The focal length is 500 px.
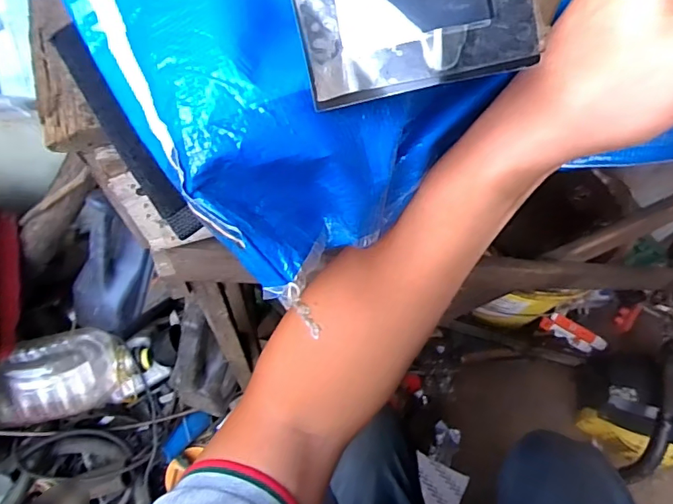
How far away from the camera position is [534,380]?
1006 millimetres

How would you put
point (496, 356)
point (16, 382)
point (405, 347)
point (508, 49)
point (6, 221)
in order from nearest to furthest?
1. point (508, 49)
2. point (405, 347)
3. point (6, 221)
4. point (16, 382)
5. point (496, 356)

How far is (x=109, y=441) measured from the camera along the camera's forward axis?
0.914 m

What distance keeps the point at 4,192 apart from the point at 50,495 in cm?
56.0

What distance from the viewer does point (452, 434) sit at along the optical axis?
3.163ft

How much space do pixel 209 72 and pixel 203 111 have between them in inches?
0.56

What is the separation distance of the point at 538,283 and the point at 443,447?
492 millimetres

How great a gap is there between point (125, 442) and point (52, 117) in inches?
32.61

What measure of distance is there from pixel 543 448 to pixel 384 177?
24.76 inches

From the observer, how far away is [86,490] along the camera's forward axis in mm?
905

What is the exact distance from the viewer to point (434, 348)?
102.3 cm

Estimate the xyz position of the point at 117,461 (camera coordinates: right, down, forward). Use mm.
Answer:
(-400, 384, 900)

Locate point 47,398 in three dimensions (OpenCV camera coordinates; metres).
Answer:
(-0.524, 0.266, 0.889)

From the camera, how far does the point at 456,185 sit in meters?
0.230

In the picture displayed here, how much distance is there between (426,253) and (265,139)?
10.5 centimetres

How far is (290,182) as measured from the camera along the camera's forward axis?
20.1cm

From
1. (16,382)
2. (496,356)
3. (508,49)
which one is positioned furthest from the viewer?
(496,356)

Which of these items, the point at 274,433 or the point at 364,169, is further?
the point at 274,433

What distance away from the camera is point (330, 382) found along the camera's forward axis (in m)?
0.300

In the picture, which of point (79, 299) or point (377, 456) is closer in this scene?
point (377, 456)

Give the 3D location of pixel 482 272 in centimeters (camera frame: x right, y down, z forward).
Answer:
(16.5, 2.3, 56.1)

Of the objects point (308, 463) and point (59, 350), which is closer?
point (308, 463)

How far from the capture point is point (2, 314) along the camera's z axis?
736 millimetres
